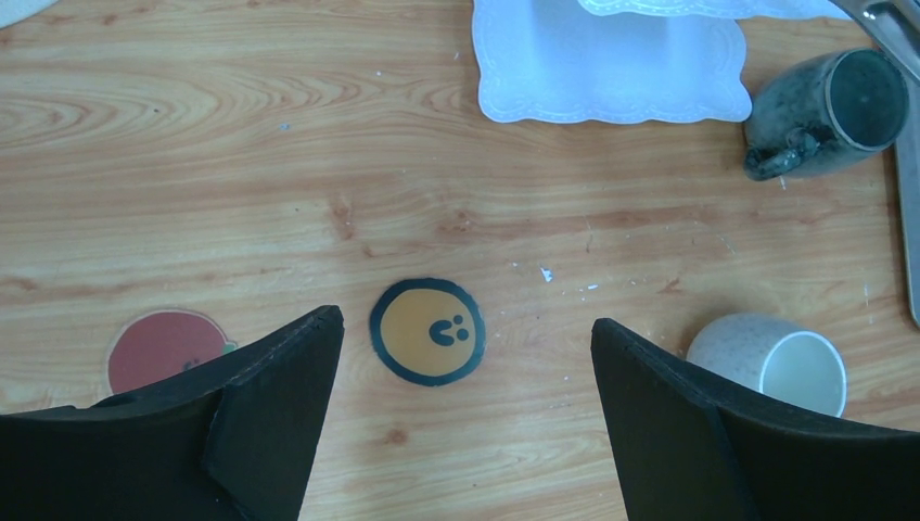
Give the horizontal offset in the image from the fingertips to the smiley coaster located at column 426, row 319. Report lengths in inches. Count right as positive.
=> -1.3
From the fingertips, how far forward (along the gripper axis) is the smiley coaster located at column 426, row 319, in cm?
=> 11.9
